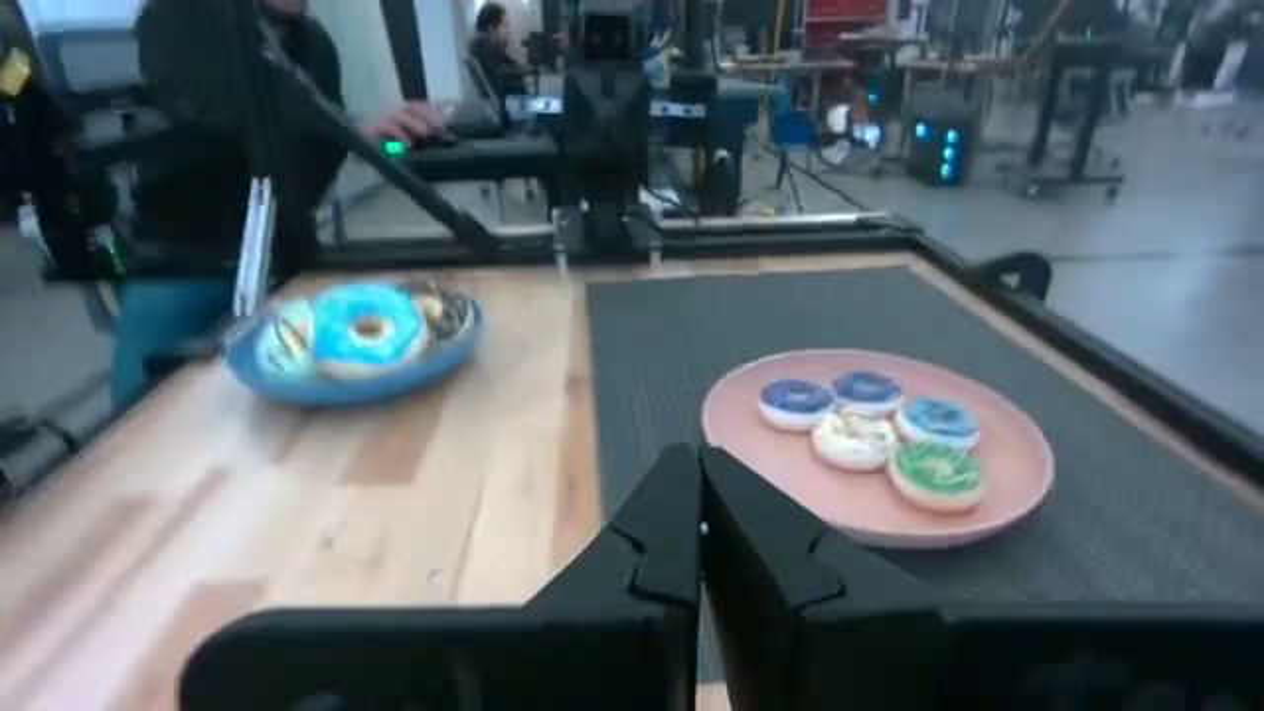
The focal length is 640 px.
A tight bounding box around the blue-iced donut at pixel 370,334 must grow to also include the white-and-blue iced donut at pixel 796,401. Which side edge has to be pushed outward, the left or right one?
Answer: right
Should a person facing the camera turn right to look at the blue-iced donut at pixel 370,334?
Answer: yes
